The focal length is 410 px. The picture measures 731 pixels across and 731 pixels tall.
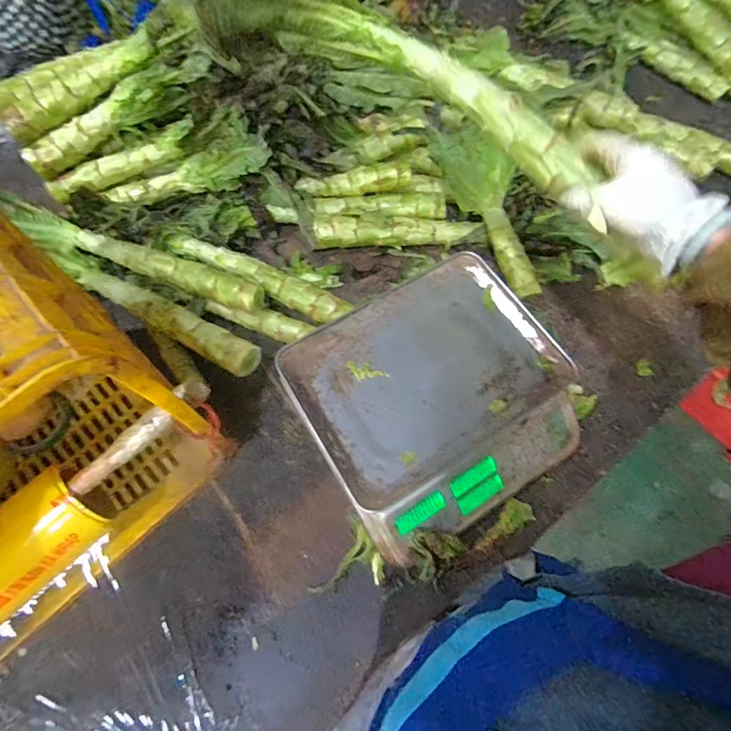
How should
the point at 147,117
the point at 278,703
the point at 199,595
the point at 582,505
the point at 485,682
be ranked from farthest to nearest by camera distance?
the point at 147,117
the point at 582,505
the point at 199,595
the point at 278,703
the point at 485,682

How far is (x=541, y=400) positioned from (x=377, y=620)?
0.343 metres

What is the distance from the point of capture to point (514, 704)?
225 millimetres

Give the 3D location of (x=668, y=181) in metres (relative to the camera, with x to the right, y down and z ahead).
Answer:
(0.265, -0.160, 0.353)

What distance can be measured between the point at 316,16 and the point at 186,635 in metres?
0.725

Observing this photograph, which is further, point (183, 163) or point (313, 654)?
point (183, 163)

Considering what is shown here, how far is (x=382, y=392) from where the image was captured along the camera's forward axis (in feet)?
1.734

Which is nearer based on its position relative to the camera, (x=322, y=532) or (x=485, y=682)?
(x=485, y=682)

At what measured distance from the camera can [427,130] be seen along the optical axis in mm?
740

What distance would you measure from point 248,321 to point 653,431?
0.647 meters

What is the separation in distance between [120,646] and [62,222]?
615mm

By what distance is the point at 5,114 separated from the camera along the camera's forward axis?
58.7 cm

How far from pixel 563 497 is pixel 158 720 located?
0.558m

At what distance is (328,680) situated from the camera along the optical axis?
490 millimetres

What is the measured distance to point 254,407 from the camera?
0.638 m

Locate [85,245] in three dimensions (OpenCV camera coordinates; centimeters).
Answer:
(-45.4, -19.5, 66.6)

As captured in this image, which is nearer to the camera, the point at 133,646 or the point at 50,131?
the point at 133,646

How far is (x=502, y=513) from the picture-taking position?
56.0cm

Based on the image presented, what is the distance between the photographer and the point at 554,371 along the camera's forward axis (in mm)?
535

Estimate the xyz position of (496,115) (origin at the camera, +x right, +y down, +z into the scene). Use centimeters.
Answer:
(13.7, -26.2, 42.4)

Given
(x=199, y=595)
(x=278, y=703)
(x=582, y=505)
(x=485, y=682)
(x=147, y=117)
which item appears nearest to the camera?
(x=485, y=682)

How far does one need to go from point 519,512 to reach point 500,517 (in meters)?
0.027

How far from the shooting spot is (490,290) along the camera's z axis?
58.1 centimetres
